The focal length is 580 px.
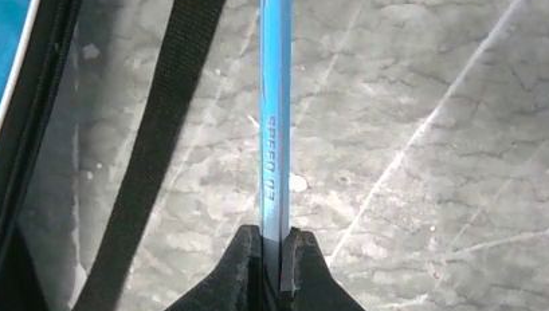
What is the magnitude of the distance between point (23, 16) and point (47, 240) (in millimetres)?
127

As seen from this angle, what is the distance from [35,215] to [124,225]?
61 millimetres

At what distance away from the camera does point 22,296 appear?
12.60 inches

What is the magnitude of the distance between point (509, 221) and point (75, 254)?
216mm

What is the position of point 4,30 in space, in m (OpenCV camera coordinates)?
(-0.108, -0.050, 0.241)

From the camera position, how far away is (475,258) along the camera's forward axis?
0.673ft

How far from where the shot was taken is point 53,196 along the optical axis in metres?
0.303

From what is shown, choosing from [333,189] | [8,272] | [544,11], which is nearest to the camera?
[544,11]

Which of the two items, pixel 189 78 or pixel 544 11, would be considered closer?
pixel 544 11

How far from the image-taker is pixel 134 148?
0.878ft

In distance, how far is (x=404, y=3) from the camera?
194mm

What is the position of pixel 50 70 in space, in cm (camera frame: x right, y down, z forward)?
(-9.4, -3.6, 25.2)

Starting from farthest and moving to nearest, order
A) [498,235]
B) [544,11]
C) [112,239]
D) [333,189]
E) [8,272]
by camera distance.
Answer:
[8,272] → [112,239] → [333,189] → [498,235] → [544,11]

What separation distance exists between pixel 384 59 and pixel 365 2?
0.068 ft

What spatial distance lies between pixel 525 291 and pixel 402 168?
0.061m

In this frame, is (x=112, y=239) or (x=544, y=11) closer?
(x=544, y=11)

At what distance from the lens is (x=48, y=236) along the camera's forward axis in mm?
313

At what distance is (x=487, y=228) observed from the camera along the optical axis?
7.88 inches

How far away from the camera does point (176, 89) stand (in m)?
0.248

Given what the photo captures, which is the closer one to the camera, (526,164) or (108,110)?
(526,164)

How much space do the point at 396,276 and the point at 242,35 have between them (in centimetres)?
11.1

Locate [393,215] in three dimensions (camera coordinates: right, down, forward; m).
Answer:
(0.045, 0.022, 0.216)

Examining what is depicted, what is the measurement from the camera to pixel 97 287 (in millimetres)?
306
